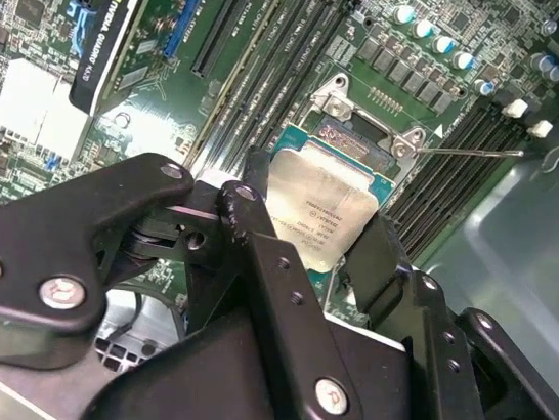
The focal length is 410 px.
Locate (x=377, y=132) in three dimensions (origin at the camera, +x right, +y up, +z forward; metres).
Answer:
(0.057, 0.045, 0.237)

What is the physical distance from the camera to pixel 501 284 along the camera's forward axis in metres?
0.21

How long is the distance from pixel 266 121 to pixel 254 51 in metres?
0.04

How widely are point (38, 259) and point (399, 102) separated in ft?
0.69

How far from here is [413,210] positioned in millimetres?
258

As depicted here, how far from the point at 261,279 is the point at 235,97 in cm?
17.0

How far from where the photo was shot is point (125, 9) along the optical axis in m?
0.15

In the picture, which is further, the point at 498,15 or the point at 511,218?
the point at 511,218

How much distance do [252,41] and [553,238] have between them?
0.610ft

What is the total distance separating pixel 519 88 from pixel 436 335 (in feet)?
0.64

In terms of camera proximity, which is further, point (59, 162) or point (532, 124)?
point (59, 162)

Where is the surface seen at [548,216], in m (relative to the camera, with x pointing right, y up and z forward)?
(0.143, -0.004, 0.210)

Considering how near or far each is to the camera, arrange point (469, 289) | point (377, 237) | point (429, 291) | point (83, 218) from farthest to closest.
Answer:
point (469, 289) > point (377, 237) > point (429, 291) > point (83, 218)

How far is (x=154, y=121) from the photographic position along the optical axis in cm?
23.6

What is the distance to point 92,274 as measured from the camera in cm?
6.6

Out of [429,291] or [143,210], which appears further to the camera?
[429,291]

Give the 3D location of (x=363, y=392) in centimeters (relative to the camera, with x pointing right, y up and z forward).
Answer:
(1.6, -3.4, 7.3)

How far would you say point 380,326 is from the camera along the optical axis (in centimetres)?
11.7

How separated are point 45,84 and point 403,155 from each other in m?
0.20

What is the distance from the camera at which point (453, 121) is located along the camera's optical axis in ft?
0.77

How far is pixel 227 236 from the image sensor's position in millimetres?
99

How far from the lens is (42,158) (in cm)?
24.6

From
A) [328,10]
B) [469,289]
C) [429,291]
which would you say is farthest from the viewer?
[469,289]
